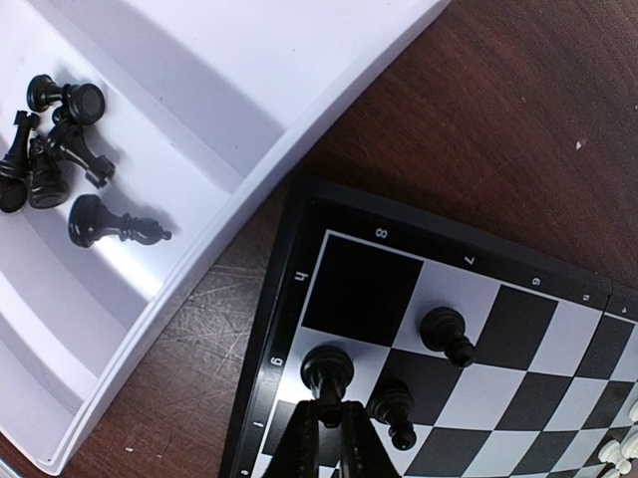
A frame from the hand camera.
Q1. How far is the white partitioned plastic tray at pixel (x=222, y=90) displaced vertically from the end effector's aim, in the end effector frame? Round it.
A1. 4 in up

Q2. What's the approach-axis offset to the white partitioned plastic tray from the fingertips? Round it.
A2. 2 in

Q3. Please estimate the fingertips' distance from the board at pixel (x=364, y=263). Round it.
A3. 2 in

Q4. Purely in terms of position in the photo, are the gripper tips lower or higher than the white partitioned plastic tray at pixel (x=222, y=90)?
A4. lower

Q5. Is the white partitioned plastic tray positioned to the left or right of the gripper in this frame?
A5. left

